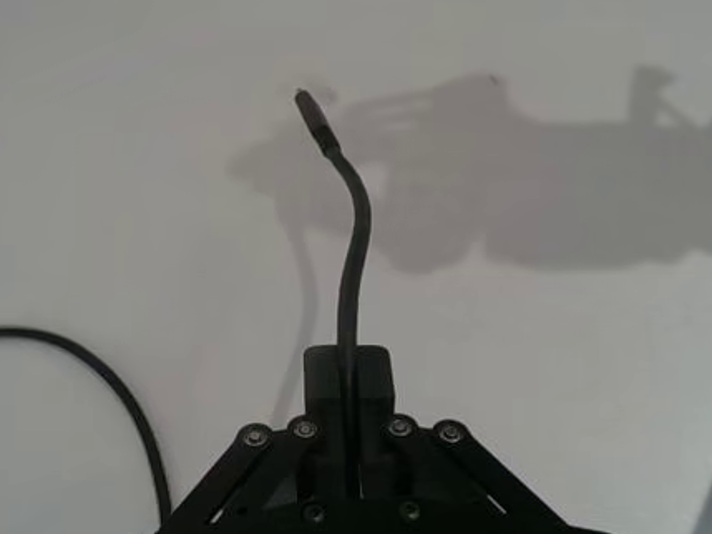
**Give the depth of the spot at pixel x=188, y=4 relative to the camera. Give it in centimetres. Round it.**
38 centimetres.

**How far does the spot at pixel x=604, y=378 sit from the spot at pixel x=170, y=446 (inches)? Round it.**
6 inches.

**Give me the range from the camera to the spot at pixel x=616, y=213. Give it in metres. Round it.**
0.27 metres.

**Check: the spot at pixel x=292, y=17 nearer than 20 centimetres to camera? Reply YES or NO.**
NO.

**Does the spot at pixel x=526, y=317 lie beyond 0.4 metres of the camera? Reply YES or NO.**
NO.

